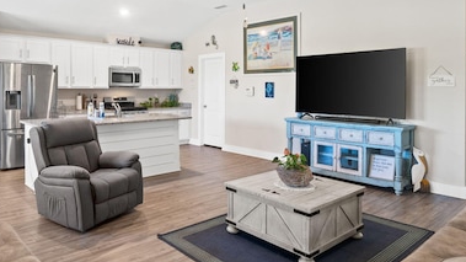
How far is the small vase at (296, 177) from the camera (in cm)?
292.6
